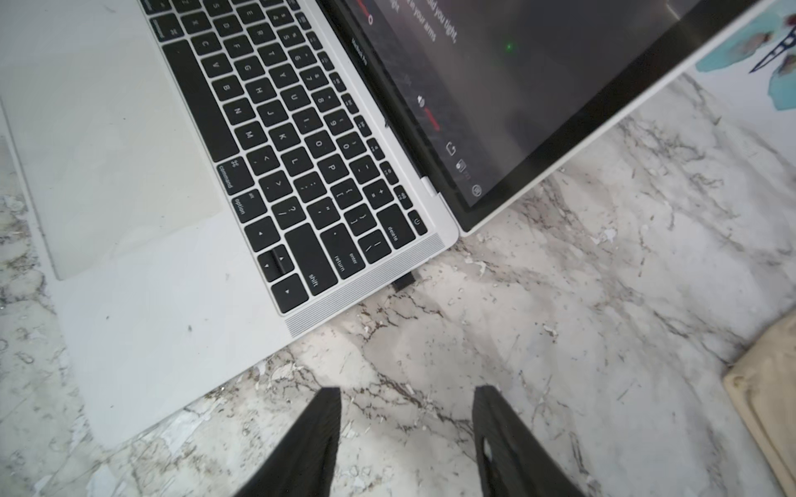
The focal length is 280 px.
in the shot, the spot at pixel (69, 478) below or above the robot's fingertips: Below
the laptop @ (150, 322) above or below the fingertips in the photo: Above
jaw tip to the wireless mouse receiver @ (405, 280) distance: 8.3 cm
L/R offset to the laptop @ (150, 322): Left 13.2 cm
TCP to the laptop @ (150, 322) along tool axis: 5.0 cm
